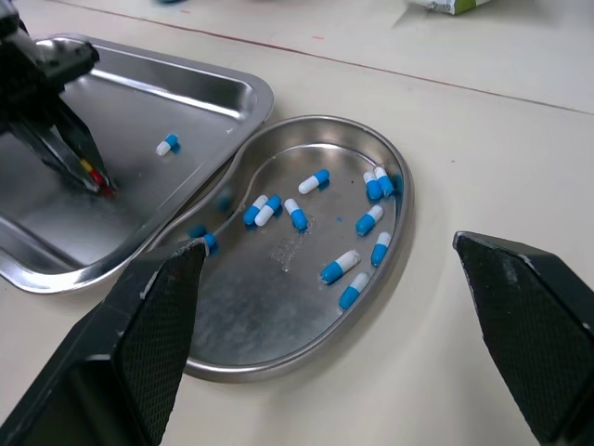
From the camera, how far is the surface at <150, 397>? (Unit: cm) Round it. 7 cm
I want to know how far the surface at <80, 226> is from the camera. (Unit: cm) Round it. 24 cm
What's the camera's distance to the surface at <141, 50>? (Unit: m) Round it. 0.34 m
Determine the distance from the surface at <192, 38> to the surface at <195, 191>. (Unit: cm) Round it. 26 cm
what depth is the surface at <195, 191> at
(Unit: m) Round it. 0.21 m
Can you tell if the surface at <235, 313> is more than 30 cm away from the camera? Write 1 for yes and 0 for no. 0
